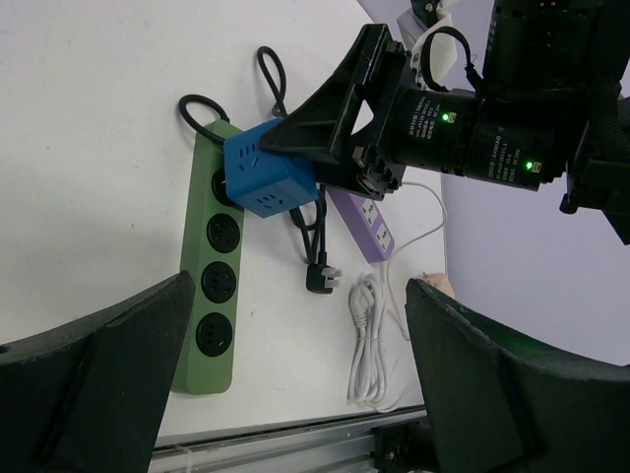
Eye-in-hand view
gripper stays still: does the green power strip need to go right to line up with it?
Yes
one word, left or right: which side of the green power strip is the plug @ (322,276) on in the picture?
Right
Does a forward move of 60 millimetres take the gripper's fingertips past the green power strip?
No
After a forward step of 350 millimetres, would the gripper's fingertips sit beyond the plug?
Yes
